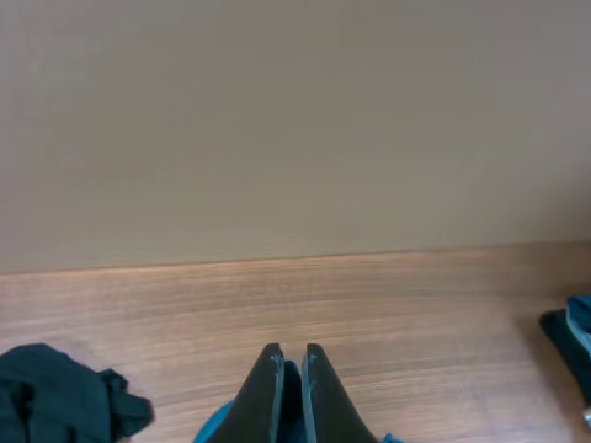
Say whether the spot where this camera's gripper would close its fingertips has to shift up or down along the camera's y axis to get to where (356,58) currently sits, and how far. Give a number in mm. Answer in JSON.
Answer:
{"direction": "up", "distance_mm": 227}

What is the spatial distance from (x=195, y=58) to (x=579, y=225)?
2.661ft

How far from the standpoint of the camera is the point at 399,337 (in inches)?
25.04

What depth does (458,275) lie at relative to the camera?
745 millimetres

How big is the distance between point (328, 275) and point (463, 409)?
0.292m

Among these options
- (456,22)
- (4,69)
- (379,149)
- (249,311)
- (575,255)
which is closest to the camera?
(4,69)

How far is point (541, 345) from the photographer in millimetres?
654

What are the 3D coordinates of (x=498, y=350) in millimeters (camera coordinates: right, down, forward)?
(326, 208, 638)

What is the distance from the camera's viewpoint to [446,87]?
20.60 inches

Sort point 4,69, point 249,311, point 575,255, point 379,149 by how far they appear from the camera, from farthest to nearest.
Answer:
point 575,255
point 249,311
point 379,149
point 4,69

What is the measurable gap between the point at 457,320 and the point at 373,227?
211mm

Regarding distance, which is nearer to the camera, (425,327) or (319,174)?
(319,174)

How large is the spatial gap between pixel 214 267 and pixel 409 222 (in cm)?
35.4

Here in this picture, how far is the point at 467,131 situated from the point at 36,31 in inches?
21.54

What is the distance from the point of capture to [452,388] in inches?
22.97

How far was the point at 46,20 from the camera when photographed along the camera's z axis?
0.393m

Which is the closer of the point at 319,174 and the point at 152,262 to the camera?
the point at 319,174

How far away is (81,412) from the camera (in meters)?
0.481

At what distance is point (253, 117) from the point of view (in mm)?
511

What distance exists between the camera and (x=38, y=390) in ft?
1.602

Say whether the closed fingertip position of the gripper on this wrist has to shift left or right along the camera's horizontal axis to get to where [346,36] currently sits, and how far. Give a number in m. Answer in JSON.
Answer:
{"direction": "right", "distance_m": 0.058}

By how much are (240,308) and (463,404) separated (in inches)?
14.19

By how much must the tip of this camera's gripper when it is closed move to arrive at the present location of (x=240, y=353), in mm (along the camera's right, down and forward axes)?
(-81, 162, 495)

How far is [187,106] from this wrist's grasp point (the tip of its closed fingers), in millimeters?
446

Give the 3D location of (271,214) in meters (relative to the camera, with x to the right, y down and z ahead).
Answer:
(-0.039, -0.011, 0.645)

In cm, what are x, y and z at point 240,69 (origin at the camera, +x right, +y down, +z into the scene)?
(-6.3, -17.6, 46.1)
